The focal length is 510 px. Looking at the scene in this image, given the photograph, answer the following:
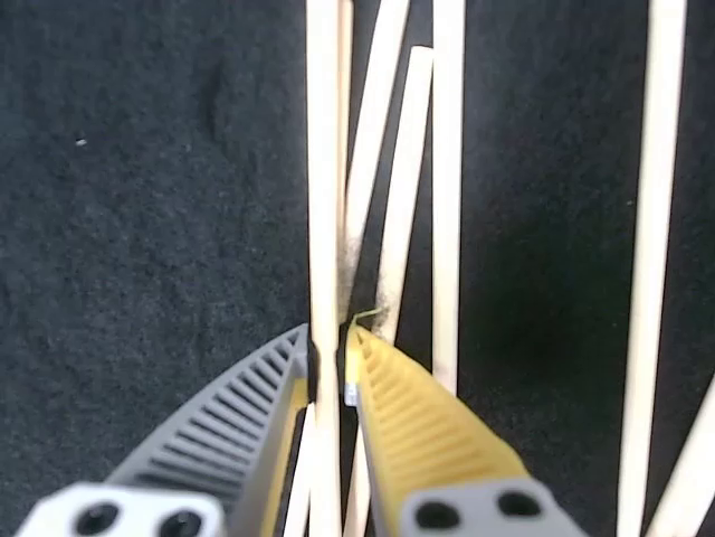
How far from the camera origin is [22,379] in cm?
15.9

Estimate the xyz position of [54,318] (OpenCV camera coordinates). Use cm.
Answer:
(-8.7, 1.7, 15.2)

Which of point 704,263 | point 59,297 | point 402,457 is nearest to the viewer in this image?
point 402,457

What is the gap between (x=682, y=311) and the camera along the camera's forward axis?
0.127 meters

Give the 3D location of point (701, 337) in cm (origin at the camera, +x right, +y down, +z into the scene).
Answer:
(9.0, 1.9, 12.8)

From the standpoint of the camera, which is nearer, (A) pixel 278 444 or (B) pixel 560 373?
(A) pixel 278 444

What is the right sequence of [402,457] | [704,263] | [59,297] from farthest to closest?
[59,297]
[704,263]
[402,457]

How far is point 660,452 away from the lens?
138 millimetres

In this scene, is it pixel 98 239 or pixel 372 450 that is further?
pixel 98 239

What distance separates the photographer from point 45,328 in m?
0.154

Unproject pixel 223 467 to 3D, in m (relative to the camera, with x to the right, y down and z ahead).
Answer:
(-0.020, 0.034, 0.084)

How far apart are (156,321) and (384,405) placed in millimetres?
83

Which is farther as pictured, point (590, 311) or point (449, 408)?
point (590, 311)

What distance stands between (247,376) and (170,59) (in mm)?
81

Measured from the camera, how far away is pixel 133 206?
0.462ft

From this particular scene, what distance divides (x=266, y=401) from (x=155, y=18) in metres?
0.095

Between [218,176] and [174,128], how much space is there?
0.054 feet

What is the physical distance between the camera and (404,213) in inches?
5.21

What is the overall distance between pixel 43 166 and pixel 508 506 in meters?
0.139

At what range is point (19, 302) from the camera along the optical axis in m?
0.151

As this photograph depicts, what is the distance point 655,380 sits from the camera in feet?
0.434

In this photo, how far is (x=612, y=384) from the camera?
0.138 meters

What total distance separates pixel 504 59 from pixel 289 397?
90 mm
